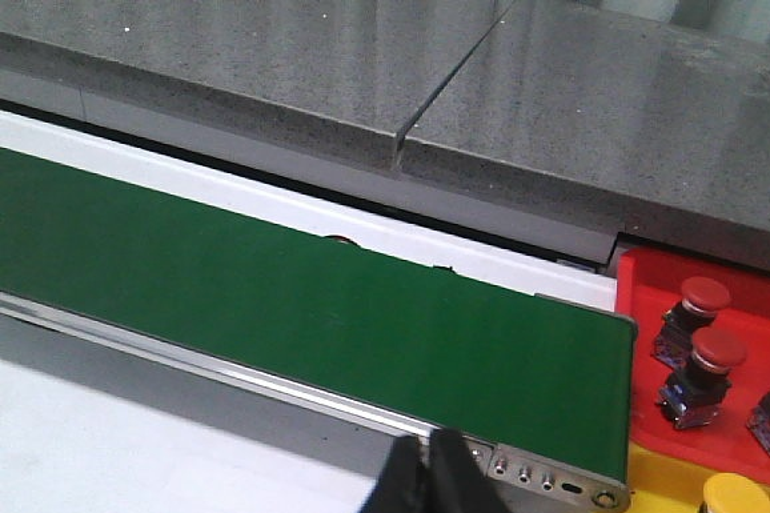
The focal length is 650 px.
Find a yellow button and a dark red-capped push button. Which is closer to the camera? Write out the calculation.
Yellow button: pixel (741, 512), depth ≈ 35.8 cm
Dark red-capped push button: pixel (706, 296), depth ≈ 51.0 cm
Comparison: 35.8 < 51.0
Answer: yellow button
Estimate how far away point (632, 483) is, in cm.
45.5
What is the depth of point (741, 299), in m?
0.62
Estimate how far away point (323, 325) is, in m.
0.44
